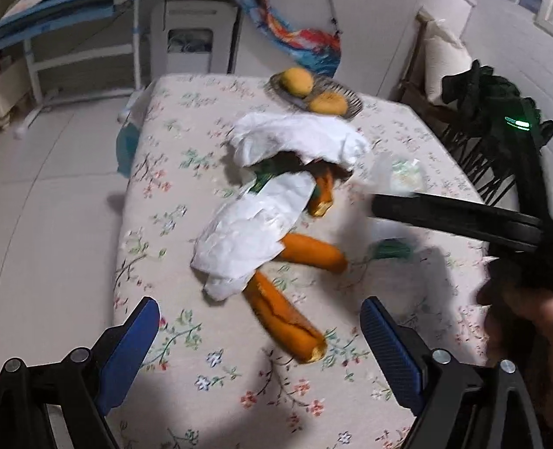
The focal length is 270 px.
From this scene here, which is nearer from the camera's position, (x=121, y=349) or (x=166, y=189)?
(x=121, y=349)

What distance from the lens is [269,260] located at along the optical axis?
186 mm

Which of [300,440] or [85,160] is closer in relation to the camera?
[300,440]

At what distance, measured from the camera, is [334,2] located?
0.851m

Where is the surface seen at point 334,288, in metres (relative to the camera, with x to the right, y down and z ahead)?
(0.046, 0.050, 0.205)

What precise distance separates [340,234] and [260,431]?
0.176 meters

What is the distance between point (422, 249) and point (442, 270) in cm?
3.3

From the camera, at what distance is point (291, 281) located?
200mm

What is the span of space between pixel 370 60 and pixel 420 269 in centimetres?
129.4

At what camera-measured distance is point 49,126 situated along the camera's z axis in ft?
2.714

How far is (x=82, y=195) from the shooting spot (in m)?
0.684

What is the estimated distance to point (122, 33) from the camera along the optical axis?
85.7 centimetres

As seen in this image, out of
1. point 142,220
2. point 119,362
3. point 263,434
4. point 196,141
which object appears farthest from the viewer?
point 196,141

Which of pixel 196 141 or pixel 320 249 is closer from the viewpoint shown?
pixel 320 249

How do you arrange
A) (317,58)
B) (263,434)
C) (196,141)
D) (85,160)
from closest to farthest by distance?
(263,434) → (196,141) → (85,160) → (317,58)

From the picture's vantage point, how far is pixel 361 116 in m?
0.405

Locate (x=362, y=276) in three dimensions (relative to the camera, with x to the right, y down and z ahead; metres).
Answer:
(0.073, 0.044, 0.218)

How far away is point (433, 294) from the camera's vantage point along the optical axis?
0.224 meters

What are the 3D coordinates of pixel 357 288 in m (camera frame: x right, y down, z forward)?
(0.067, 0.052, 0.210)

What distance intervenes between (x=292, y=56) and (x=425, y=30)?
747 mm

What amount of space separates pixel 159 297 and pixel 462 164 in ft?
4.505

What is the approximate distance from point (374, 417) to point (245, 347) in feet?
0.353

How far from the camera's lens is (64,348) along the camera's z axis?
42.7 cm
